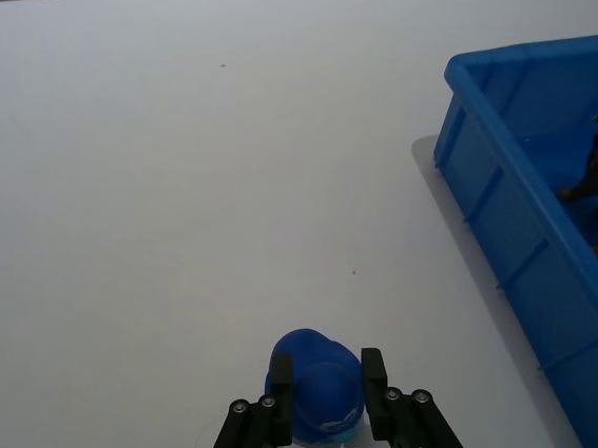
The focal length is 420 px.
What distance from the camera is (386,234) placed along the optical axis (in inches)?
10.00

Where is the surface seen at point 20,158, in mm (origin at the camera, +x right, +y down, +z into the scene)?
(-180, -42, 269)

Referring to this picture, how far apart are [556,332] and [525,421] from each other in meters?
0.05

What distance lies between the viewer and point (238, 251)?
0.24 metres

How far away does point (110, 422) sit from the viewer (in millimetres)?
193

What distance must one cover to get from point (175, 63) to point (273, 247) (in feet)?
0.59

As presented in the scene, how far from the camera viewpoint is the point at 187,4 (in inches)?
14.62

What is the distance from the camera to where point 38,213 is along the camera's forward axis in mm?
248

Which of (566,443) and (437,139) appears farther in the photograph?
(437,139)

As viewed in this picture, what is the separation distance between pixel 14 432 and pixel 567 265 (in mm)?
254

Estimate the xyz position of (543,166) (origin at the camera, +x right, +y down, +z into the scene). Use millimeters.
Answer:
(165, -39, 277)

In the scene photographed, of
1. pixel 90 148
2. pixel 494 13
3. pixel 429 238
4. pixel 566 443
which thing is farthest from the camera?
pixel 494 13

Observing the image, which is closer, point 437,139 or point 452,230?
point 452,230

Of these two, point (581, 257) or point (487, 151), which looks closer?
point (581, 257)

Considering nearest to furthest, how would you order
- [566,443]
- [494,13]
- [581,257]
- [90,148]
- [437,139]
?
[581,257] → [566,443] → [90,148] → [437,139] → [494,13]

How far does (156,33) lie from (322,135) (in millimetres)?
174

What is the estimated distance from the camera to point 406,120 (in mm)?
306

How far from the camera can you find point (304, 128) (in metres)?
0.30

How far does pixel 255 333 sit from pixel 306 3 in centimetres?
30.7

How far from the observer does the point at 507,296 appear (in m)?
0.23

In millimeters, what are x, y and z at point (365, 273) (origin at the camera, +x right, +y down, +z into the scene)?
(38, 29, 240)

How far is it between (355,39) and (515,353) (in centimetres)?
27.3

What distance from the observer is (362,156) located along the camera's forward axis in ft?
0.94
